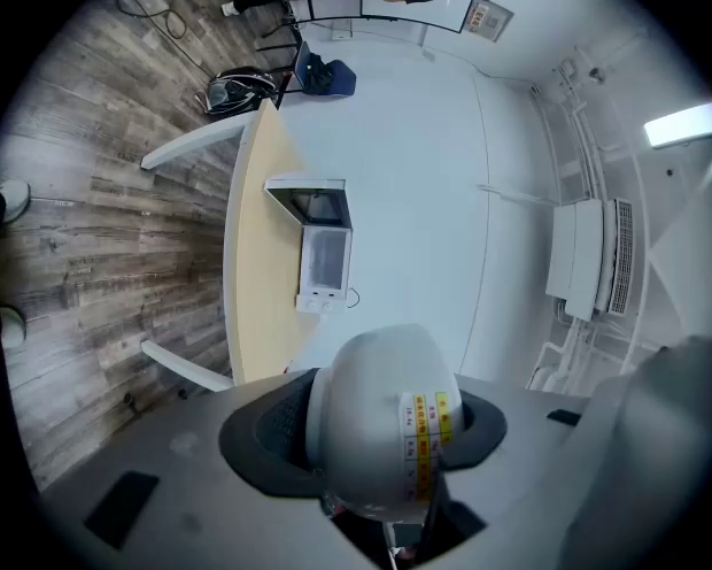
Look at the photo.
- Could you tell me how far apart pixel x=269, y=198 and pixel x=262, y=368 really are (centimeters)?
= 53.7
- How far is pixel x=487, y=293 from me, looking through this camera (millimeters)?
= 1302
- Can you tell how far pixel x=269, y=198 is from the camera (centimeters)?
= 45.0
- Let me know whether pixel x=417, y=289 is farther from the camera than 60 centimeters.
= Yes
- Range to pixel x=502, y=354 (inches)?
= 54.9
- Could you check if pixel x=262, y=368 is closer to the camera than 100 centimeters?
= Yes
